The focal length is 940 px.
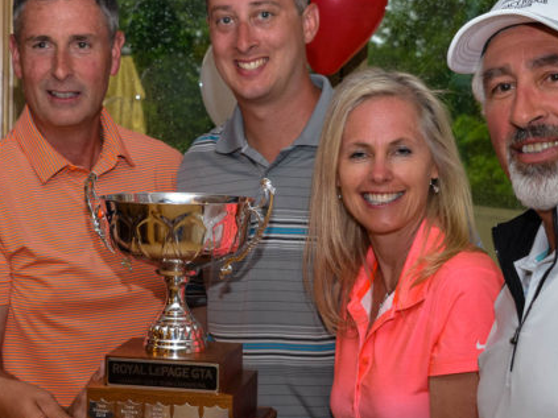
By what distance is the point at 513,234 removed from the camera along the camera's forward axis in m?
1.59

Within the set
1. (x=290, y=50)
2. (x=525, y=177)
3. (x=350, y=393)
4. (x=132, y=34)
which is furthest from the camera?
(x=132, y=34)

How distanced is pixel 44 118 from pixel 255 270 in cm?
56

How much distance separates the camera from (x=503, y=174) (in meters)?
3.81

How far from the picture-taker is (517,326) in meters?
1.45

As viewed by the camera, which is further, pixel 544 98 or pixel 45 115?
pixel 45 115

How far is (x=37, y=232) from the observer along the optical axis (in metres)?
1.95

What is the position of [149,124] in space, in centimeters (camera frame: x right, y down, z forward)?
(-49, -32, 357)

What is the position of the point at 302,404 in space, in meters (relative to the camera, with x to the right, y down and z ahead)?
(0.05, 0.41, 1.95)

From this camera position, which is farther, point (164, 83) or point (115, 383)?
point (164, 83)

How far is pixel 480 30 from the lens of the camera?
1567 mm

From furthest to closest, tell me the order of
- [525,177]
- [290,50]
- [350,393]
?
1. [290,50]
2. [350,393]
3. [525,177]

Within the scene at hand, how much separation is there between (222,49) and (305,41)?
8.2 inches

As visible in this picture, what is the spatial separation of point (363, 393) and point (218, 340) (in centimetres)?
38

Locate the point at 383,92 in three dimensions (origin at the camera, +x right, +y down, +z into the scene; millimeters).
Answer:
(196, -217, 1815)

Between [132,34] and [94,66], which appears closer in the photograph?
[94,66]

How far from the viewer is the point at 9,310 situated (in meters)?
1.95

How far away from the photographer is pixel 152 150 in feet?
7.32

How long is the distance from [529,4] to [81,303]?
1.06 metres

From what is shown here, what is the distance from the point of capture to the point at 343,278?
1880 mm

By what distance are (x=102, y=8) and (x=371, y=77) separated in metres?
0.62

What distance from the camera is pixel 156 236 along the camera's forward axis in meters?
1.72

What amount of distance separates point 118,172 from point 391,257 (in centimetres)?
68
